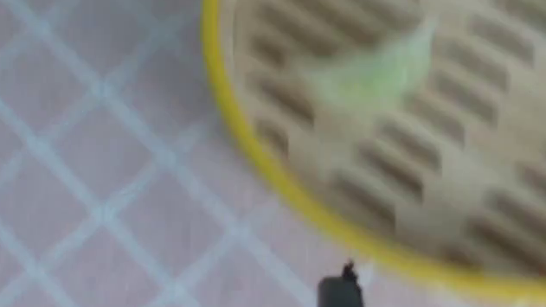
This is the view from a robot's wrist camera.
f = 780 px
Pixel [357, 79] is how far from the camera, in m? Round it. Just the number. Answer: 0.29
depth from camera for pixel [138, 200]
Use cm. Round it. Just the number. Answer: 33
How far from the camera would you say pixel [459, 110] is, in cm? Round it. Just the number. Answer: 28
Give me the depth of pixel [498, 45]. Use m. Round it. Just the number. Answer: 0.29
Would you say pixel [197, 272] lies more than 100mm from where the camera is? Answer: yep
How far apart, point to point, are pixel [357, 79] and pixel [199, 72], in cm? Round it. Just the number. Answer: 8
